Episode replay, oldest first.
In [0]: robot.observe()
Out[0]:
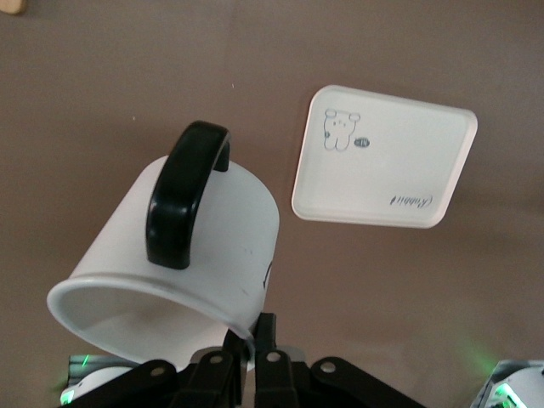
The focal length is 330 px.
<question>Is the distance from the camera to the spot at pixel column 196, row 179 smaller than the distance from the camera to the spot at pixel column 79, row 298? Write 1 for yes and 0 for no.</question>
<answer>1</answer>
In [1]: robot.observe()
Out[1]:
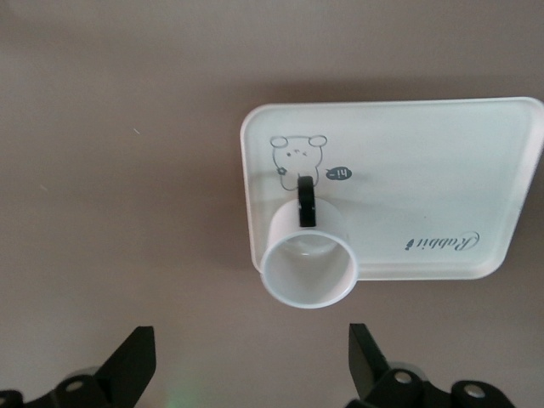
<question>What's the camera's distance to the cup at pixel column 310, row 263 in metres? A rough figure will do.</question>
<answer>0.40</answer>
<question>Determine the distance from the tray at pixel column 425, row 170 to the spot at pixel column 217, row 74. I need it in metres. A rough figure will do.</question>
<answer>0.24</answer>
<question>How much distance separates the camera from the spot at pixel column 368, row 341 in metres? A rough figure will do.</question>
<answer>0.13</answer>
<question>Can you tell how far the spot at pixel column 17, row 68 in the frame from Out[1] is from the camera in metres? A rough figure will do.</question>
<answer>0.33</answer>
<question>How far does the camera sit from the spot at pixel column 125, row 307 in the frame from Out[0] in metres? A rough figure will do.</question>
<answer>0.18</answer>
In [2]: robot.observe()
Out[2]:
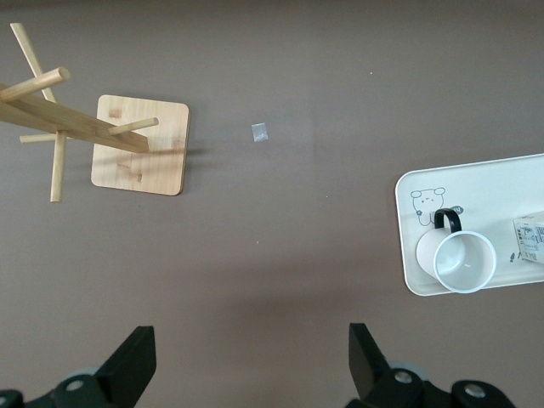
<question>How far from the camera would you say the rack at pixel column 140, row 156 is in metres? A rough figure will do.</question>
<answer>0.58</answer>
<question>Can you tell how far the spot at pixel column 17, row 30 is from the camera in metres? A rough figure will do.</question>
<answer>0.33</answer>
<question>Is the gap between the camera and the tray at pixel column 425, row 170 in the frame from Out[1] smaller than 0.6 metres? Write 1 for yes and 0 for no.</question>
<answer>1</answer>
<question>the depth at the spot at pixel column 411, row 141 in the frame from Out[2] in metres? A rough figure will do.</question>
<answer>0.56</answer>
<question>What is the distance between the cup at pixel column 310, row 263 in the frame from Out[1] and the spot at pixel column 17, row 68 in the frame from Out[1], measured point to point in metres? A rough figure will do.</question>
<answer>0.37</answer>
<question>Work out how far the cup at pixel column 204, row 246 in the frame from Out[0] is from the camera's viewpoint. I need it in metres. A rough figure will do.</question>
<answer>0.13</answer>
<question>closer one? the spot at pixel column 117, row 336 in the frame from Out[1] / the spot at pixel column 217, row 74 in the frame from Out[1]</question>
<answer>spot at pixel column 217, row 74 in the frame from Out[1]</answer>
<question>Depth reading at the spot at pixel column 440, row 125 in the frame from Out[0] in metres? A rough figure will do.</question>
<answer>0.55</answer>
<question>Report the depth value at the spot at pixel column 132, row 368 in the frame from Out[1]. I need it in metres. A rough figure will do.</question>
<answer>0.13</answer>
